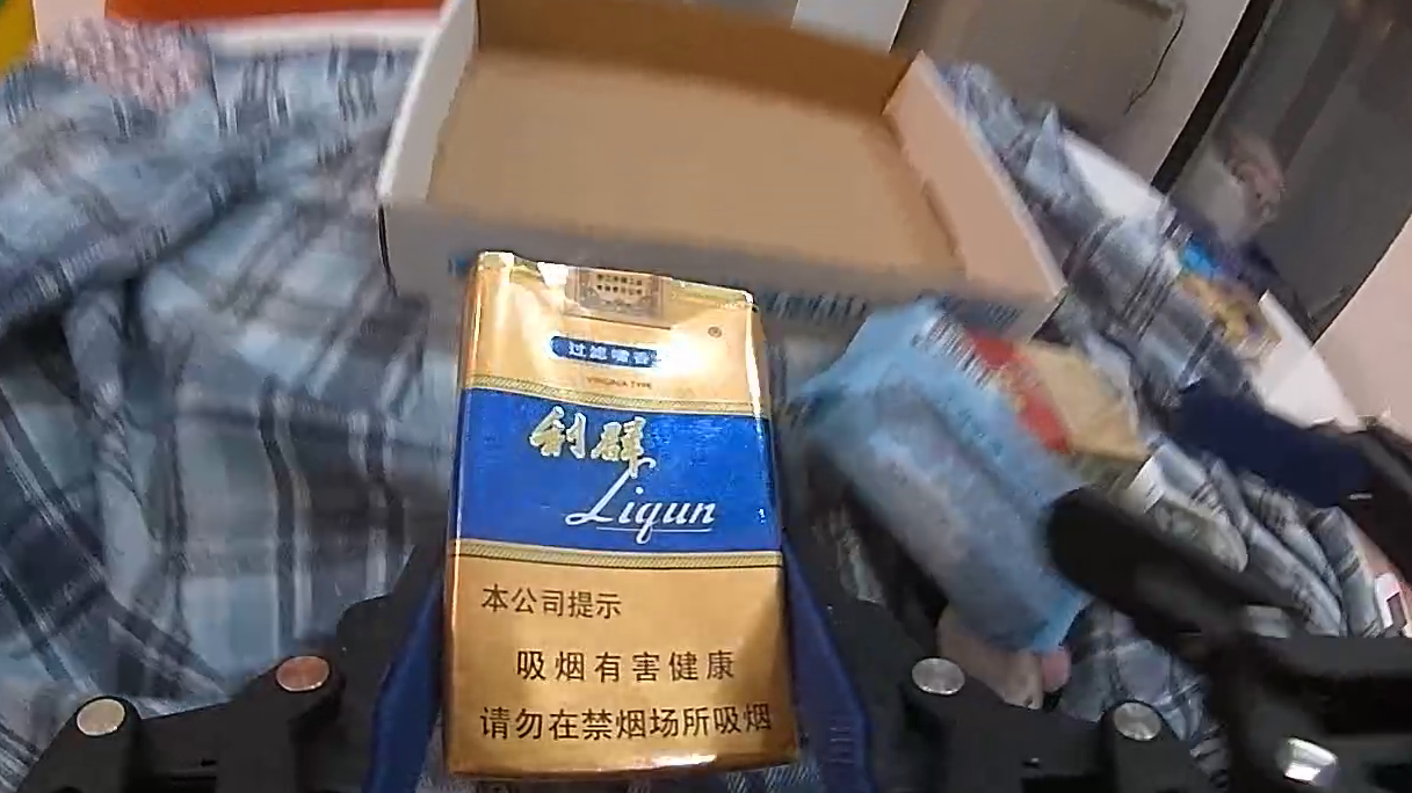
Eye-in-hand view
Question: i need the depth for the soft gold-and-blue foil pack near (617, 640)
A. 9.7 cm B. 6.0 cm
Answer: A

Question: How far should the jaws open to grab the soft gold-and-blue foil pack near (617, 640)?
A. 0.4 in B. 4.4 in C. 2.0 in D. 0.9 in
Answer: C

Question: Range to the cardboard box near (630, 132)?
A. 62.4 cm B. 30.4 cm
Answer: B

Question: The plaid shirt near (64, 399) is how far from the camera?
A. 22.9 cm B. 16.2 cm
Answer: B

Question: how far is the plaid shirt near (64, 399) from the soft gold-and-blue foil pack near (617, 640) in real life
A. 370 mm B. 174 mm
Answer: B

